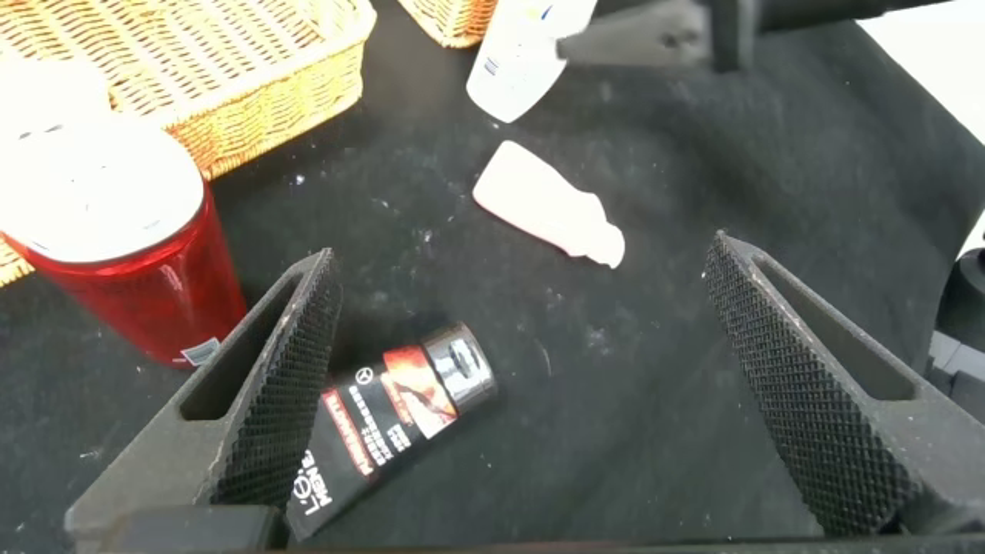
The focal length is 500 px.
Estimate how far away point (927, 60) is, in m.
0.615
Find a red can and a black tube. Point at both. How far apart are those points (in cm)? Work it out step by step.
Red can: at (111, 225), depth ≈ 14.4 cm
Black tube: at (388, 407), depth ≈ 25.8 cm
Gap across the image ≈ 10.2 cm
Depth gap = 25.8 − 14.4 = 11.4 cm
Distance = √(gap across the image² + depth gap²) = √(10.2² + 11.4²) = 15.3 cm
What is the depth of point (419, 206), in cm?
34.7
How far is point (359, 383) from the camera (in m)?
0.263
